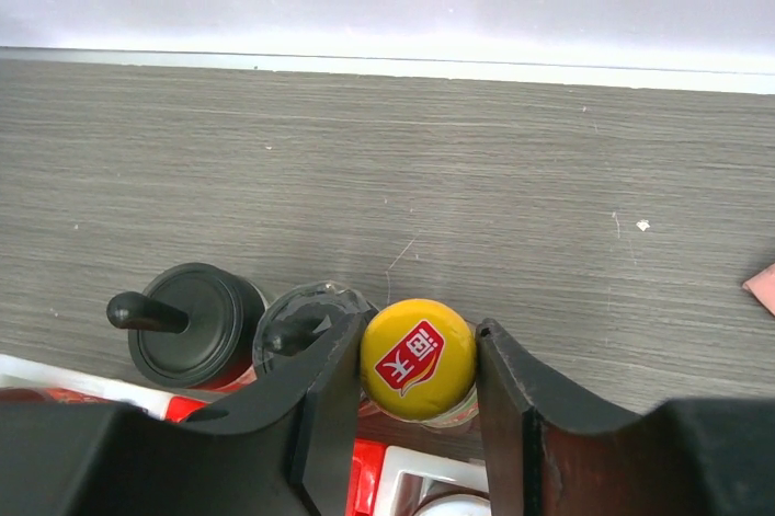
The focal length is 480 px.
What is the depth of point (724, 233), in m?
0.306
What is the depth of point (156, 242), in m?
0.369
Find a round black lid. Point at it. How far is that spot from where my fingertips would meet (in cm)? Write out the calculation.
Where the fingertips would meet: pixel (416, 326), depth ≈ 14.9 cm
Round black lid: pixel (191, 318), depth ≈ 22.5 cm
Forward = object depth - fingertip depth = 22.5 - 14.9 = 7.6 cm
Right of the fingertips ≈ -10.9 cm
Down from the fingertips ≈ 0.6 cm
Total distance = √(forward² + right² + down²) = √(7.6² + (-10.9)² + 0.6²) = 13.3 cm
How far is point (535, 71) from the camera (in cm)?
35.9
